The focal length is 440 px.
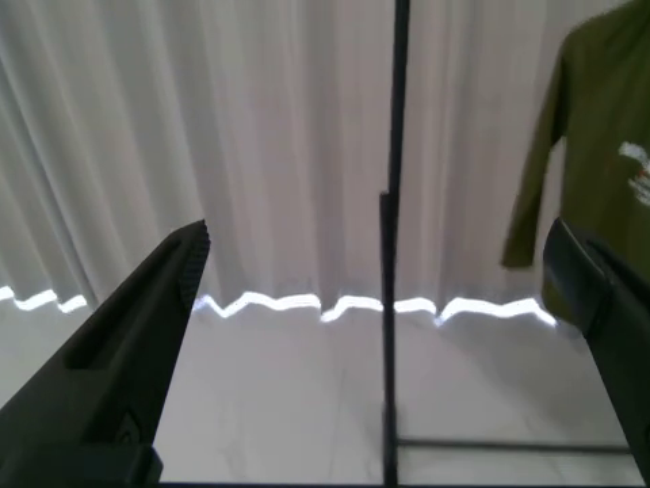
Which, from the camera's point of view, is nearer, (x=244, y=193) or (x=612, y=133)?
(x=612, y=133)

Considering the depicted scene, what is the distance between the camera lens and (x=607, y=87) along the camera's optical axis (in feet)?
2.341

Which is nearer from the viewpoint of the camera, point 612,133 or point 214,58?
point 612,133

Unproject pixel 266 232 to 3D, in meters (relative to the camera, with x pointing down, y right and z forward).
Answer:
(-0.040, -0.206, 1.577)

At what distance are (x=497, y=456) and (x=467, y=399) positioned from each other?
17.9cm

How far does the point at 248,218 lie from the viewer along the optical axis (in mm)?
1555

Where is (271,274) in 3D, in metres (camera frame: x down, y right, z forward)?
(0.115, -0.198, 1.669)

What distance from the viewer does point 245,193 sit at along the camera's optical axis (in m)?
1.504

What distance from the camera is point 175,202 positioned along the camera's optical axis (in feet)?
4.963

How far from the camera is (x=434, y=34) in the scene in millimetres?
1171

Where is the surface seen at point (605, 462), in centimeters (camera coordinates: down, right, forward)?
(52.9, 67.9, 102.9)

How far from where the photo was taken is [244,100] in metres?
1.334

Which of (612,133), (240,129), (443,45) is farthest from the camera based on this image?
(240,129)

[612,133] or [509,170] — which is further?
[509,170]

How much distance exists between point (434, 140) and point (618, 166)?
641mm

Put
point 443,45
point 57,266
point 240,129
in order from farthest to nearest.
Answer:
point 57,266 → point 240,129 → point 443,45

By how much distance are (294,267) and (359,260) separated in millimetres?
241

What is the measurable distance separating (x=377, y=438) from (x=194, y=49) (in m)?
1.177

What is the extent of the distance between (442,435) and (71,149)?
4.591ft

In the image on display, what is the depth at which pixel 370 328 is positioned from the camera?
1469 mm

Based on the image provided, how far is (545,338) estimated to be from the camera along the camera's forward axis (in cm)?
138.1

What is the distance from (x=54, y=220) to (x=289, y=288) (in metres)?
0.843

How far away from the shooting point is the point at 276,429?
1175 millimetres
